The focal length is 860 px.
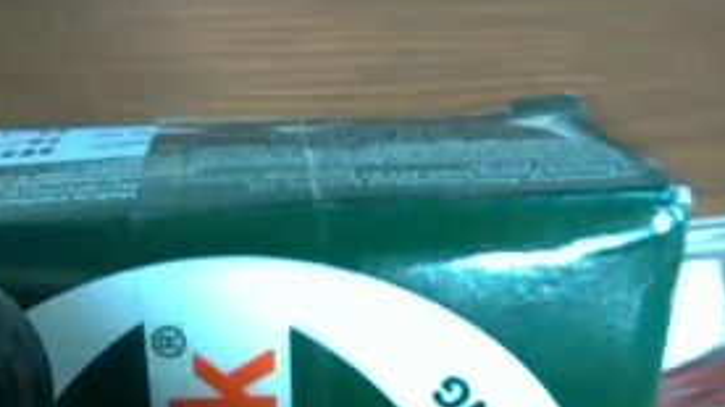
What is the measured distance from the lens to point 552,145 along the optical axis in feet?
0.224

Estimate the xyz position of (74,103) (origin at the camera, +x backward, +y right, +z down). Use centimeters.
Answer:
(-32.8, -11.4, -4.0)

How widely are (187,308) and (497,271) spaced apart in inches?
0.81

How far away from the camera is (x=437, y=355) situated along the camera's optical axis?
2.33 inches

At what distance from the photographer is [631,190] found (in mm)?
60

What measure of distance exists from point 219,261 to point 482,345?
19 mm

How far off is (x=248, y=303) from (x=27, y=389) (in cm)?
1.7

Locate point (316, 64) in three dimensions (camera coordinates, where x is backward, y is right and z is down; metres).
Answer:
(-0.385, -0.022, -0.062)

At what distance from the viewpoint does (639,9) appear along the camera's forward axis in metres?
0.490

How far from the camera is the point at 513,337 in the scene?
60 millimetres

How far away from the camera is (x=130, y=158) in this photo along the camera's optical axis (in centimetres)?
6.5

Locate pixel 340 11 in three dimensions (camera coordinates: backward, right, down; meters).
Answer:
(-0.398, -0.012, -0.088)

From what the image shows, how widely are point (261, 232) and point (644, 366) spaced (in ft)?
0.095

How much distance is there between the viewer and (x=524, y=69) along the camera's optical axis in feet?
1.444

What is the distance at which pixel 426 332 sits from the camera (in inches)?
2.31

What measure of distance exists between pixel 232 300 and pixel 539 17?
0.423 metres

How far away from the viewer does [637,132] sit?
1.520 feet
